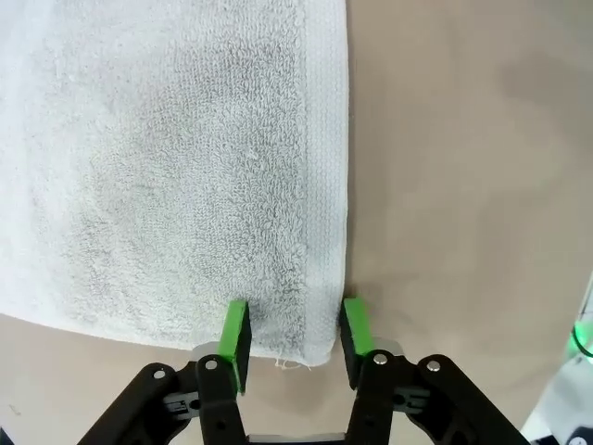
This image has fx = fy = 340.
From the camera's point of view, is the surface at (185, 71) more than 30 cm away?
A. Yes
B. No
B. No

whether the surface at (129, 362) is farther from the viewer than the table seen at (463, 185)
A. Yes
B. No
A. Yes

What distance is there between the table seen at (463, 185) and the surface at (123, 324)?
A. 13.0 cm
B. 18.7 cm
B. 18.7 cm

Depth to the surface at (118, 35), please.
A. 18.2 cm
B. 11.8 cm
B. 11.8 cm

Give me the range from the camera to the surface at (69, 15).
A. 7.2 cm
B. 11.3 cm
B. 11.3 cm

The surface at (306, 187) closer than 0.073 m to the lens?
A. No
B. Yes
A. No

